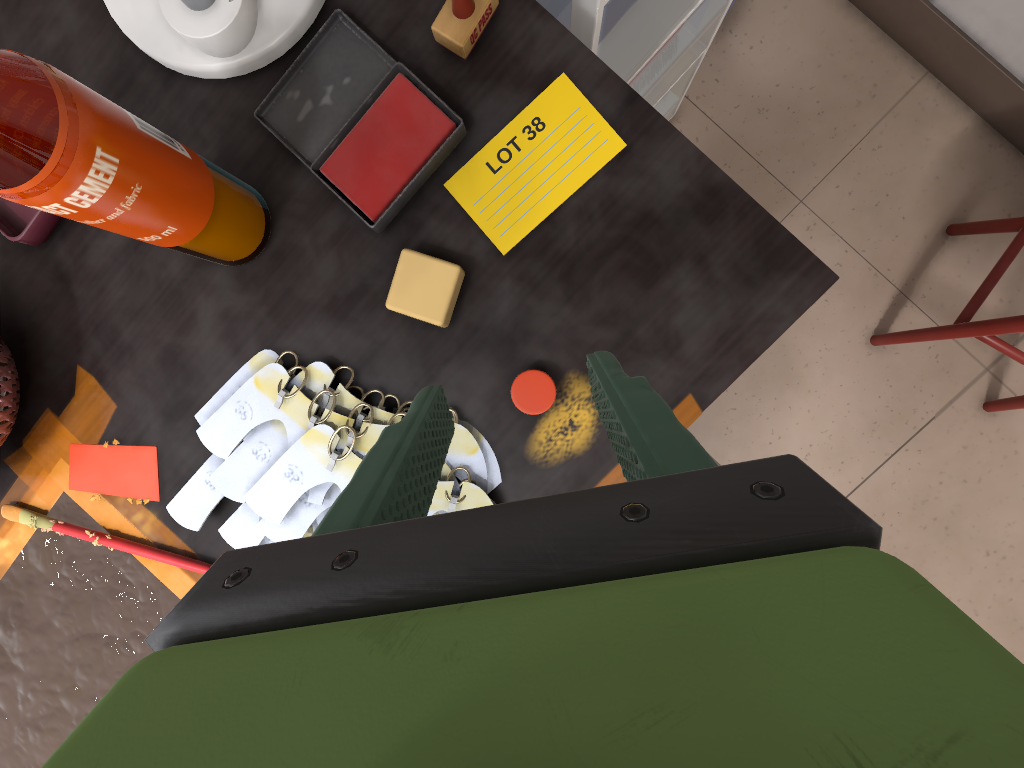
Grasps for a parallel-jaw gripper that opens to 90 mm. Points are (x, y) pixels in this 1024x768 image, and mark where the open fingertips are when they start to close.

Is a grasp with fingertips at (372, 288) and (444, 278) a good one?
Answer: No

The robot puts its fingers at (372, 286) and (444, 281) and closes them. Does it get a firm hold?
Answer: No

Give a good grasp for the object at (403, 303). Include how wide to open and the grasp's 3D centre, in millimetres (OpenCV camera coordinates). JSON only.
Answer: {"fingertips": [[387, 277], [470, 304]], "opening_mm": 73, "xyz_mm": [-69, -76, 331]}

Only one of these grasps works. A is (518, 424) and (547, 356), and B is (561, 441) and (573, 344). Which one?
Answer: A

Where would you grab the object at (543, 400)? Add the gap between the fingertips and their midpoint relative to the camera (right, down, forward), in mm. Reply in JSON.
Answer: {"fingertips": [[503, 373], [564, 408]], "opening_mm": 57, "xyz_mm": [18, 6, 329]}

